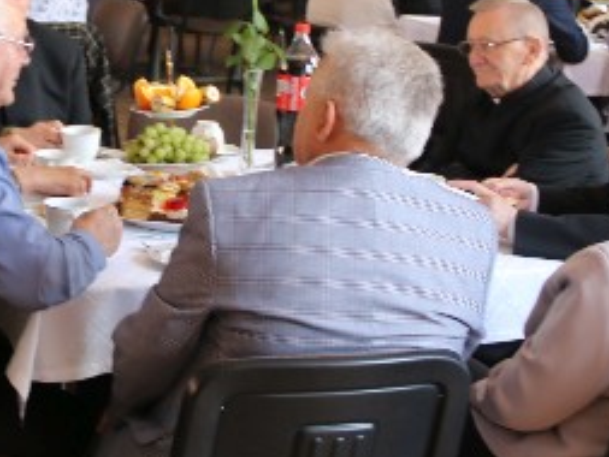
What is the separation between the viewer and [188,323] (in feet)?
9.98

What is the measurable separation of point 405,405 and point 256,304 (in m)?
0.26

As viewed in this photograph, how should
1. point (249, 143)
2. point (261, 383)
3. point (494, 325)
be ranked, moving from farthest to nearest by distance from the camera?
1. point (249, 143)
2. point (494, 325)
3. point (261, 383)

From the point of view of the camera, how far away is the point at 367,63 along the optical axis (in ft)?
10.3

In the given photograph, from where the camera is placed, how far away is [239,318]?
9.83ft

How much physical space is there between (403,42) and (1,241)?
0.73 metres

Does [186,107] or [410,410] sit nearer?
[410,410]

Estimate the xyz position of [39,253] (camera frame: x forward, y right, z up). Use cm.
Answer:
(327, -43, -4)

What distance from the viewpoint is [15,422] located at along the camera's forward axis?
11.4 ft

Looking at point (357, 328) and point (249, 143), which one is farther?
point (249, 143)

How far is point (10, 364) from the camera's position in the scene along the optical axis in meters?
3.44

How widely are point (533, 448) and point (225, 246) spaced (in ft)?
2.11

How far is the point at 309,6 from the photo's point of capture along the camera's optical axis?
860 cm

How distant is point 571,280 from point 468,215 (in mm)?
182

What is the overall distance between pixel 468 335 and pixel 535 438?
0.22 meters

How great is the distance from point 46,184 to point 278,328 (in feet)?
3.59

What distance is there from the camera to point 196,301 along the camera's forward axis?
3.01 metres

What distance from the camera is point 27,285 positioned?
3278mm

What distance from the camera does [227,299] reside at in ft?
9.77

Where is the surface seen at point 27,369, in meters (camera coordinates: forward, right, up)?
(3.39, -0.47, -0.24)

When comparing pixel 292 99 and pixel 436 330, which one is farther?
pixel 292 99

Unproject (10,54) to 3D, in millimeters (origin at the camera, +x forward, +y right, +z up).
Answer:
(3475, -511, 304)

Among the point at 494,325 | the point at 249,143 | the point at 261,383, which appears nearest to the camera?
the point at 261,383
